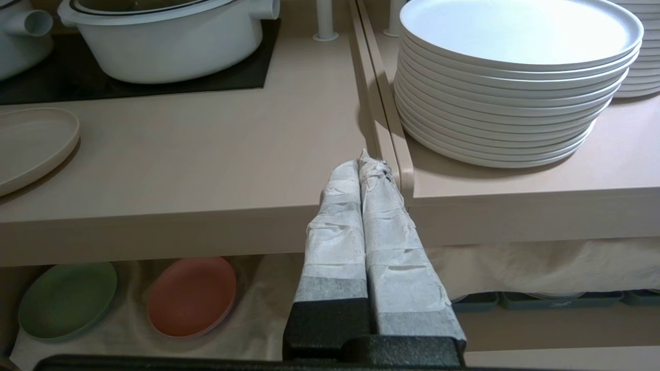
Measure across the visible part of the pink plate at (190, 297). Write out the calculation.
True size ≈ 19.4 cm
Edge pixels: (148, 299), (235, 296)
Apparent size = √((235 - 148)² + (299 - 296)²) = 87 px
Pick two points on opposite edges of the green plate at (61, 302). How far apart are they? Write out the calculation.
True size ≈ 19.1 cm
Edge pixels: (19, 304), (113, 300)
Apparent size = √((113 - 19)² + (304 - 300)²) = 94 px
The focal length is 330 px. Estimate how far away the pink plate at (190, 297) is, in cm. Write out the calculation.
Distance from the camera = focal length · true size / apparent size = 330 · 19.4 / 87 = 73.6 cm
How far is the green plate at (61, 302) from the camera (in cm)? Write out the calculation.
Distance from the camera = focal length · true size / apparent size = 330 · 19.1 / 94 = 67.1 cm
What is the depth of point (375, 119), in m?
0.41
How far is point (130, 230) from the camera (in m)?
0.37
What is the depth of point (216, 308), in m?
0.71
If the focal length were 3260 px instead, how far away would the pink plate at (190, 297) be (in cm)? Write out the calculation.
Distance from the camera = focal length · true size / apparent size = 3260 · 19.4 / 87 = 726.9 cm
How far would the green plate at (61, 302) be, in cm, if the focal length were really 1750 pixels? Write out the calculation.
Distance from the camera = focal length · true size / apparent size = 1750 · 19.1 / 94 = 355.6 cm
